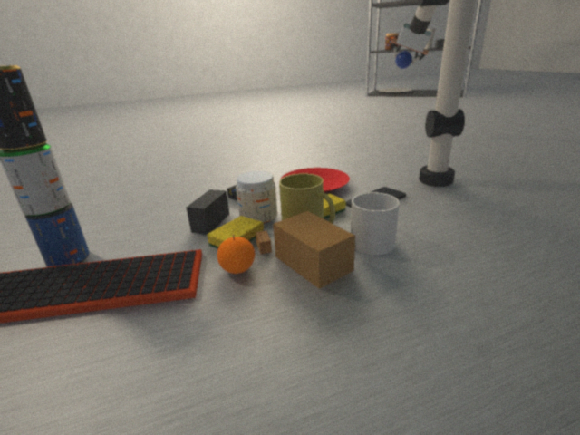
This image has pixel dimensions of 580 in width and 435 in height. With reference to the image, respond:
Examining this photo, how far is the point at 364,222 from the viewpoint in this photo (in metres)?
0.610

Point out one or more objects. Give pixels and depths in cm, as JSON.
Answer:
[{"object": "block", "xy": [264, 242], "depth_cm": 64.1}, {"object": "mug", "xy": [374, 223], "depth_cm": 60.3}, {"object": "can", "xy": [35, 180], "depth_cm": 56.3}, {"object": "sponge", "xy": [236, 228], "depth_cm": 69.2}]

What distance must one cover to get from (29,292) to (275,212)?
18.03 inches

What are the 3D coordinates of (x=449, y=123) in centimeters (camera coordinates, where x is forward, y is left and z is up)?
(84.0, -38.6, 22.7)

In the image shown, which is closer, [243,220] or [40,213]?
[40,213]

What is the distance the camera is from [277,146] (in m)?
1.352

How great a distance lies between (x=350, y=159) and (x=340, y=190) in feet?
0.931

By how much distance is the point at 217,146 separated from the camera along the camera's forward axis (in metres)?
1.398

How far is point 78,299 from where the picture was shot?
529mm

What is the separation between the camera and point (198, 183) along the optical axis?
101.6cm

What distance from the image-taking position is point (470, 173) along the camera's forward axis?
98.1cm

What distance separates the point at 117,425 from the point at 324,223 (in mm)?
397

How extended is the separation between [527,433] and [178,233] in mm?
647

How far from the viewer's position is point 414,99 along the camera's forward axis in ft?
7.379

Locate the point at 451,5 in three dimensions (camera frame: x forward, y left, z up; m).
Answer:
(0.751, -0.351, 0.459)

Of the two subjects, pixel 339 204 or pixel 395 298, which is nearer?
pixel 395 298

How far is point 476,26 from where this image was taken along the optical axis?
2.038m
